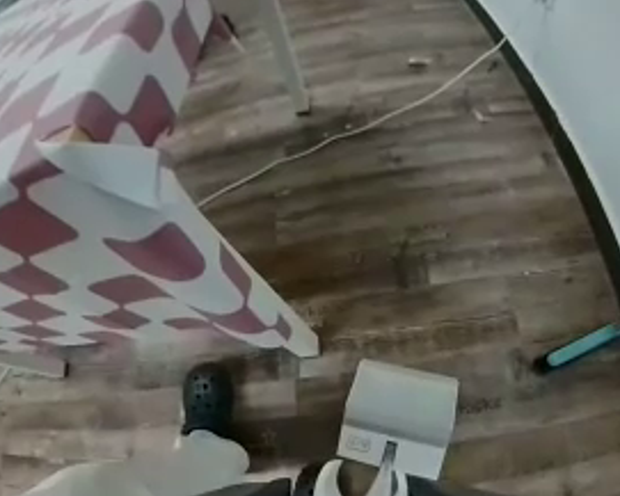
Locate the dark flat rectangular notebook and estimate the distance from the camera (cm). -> I don't see any dark flat rectangular notebook in this image.
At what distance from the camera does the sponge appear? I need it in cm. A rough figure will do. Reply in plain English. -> I can't spot any sponge.
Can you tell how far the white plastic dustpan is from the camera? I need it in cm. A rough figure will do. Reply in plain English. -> Roughly 66 cm from the viewpoint.
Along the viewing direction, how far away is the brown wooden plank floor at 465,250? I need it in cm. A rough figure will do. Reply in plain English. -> I'd say 87 cm.
